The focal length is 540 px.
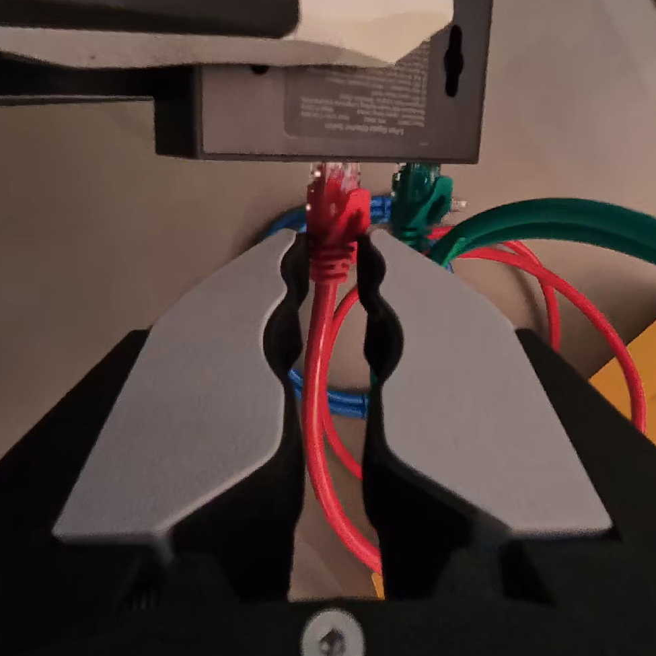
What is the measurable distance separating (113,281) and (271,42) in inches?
8.09

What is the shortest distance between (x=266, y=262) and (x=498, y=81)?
0.24m

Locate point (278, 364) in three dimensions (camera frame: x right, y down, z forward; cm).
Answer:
(-0.9, 0.6, 10.1)

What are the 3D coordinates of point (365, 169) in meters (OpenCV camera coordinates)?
(0.020, -0.085, 0.278)

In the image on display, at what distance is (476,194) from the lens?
295 millimetres

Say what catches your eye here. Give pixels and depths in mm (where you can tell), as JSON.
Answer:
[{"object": "switch", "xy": [324, 110], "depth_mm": 114}, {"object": "green plug", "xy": [418, 194], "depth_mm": 145}, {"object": "red cord", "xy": [331, 250]}]

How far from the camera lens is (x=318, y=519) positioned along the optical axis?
0.31 m

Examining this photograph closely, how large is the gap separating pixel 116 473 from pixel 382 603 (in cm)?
3.8

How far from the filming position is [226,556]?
7.5 cm

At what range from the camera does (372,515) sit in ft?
0.27

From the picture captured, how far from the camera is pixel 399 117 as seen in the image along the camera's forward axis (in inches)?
4.94

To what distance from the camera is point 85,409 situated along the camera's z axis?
0.08m

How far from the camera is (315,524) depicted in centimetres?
31.2

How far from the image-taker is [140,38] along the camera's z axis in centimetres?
7.2
